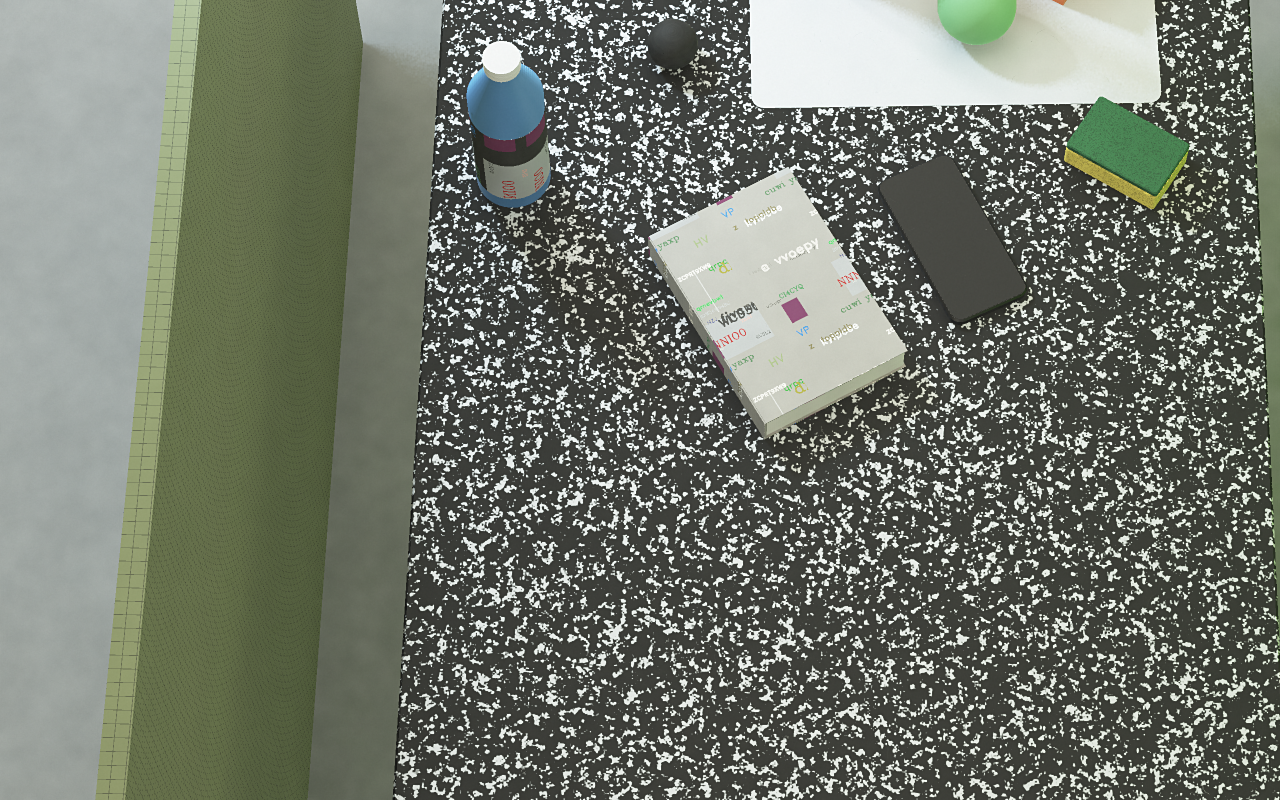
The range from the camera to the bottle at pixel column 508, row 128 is 2.88 meters.
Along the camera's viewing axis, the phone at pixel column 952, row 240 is 2.97 meters out.
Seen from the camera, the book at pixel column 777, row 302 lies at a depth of 2.92 meters.
